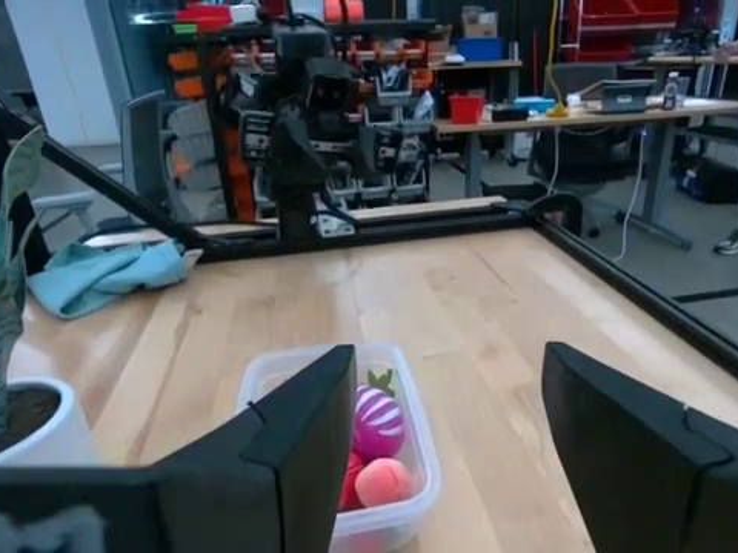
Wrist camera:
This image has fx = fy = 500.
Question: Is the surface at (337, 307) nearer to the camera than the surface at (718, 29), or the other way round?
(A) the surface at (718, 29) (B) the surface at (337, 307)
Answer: B

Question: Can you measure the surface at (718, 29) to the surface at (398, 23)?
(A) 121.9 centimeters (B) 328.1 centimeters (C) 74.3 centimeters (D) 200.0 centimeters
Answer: B

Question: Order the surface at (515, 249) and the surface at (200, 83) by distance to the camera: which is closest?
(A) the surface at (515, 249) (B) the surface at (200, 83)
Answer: A

